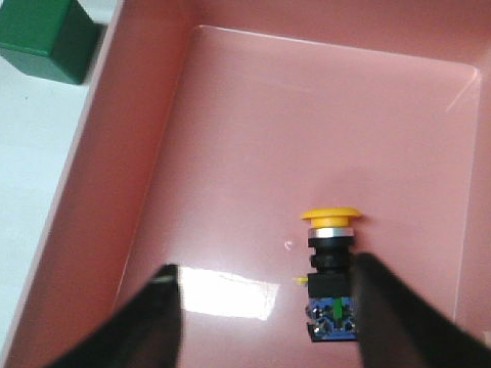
What is the Euclidean distance from the gripper fingertips to the pink bin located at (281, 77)?
[A] 271 mm
[B] 477 mm
[C] 839 mm
[D] 154 mm
[A] 271 mm

The yellow cap located at (322, 217) is on the left or the right of the end effector?
[A] left
[B] right
[B] right

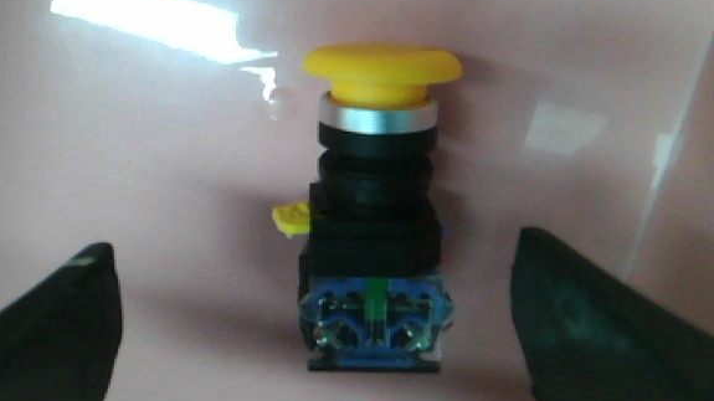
What is the Euclidean distance from the gripper fingertips to the yellow cap located at (373, 75)?
[A] 23 mm
[B] 16 mm
[C] 32 mm
[D] 46 mm
[D] 46 mm

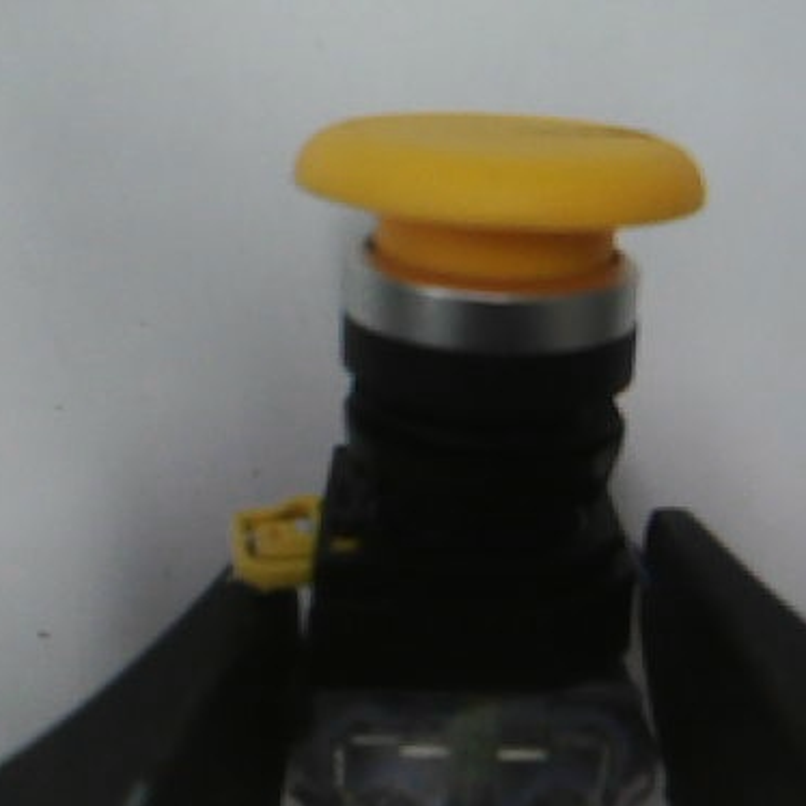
What is the Euclidean distance from the gripper fingertips to the yellow cap?
[A] 48 mm
[B] 24 mm
[A] 48 mm

